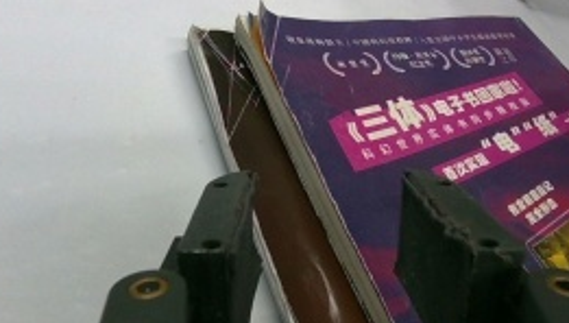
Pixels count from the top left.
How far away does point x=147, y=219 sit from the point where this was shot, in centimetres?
It's 15.4 centimetres away.

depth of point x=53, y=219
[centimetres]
14.5 centimetres.

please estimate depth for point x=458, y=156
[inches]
I'd say 7.5 inches.

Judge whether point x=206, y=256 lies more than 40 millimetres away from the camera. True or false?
True

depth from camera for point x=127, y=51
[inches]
It's roughly 7.8 inches from the lens.

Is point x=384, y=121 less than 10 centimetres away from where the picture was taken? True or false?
False

